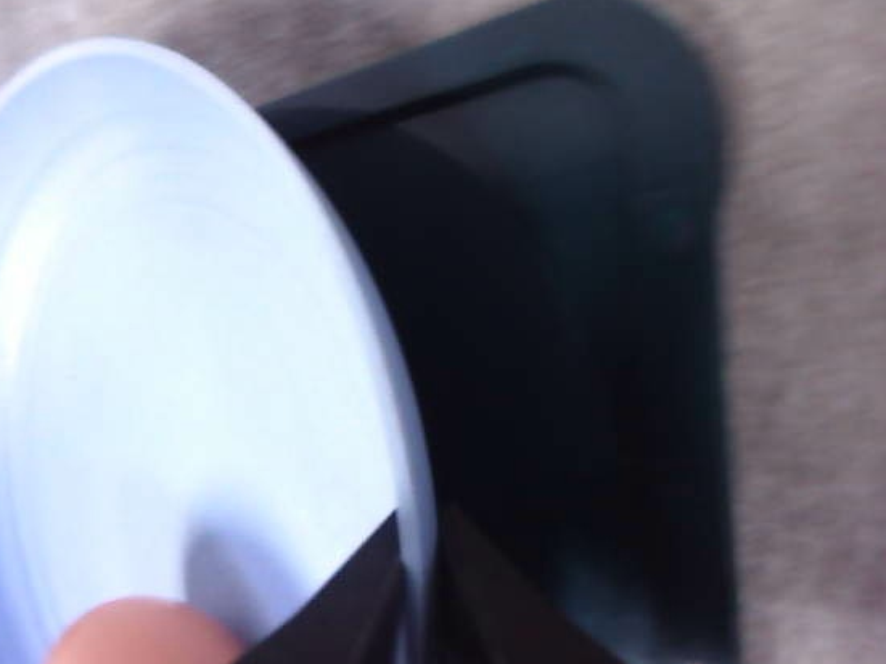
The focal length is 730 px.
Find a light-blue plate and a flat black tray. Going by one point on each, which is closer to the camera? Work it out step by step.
Light-blue plate: pixel (140, 325), depth ≈ 18.0 cm
Flat black tray: pixel (589, 291), depth ≈ 12.2 cm
Depths: 12.2 < 18.0
Closer: flat black tray
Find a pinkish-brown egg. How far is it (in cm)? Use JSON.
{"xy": [124, 663], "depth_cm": 14.9}
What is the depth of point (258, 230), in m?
0.14
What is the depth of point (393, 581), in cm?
9.3
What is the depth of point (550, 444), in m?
0.13
